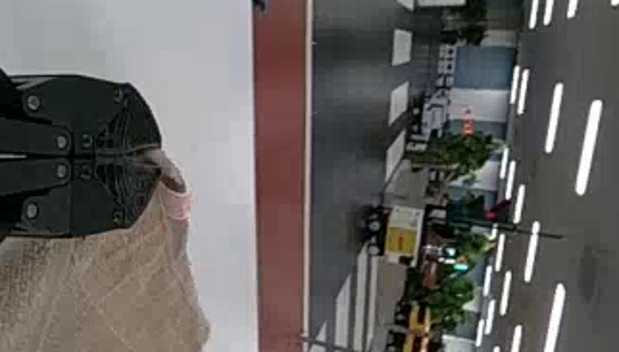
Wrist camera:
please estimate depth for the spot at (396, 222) about 5.7 meters
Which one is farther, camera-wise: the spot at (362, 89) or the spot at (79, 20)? the spot at (362, 89)
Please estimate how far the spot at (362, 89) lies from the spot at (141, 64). about 4.5 meters
